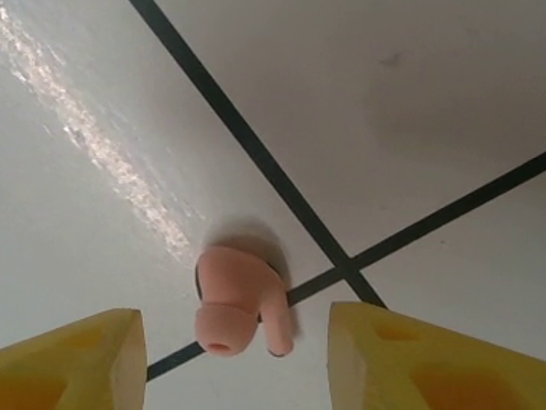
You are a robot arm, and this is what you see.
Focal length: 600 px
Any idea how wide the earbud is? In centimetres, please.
roughly 2.0 cm
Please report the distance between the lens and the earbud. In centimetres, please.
Looks like 12.5 cm.
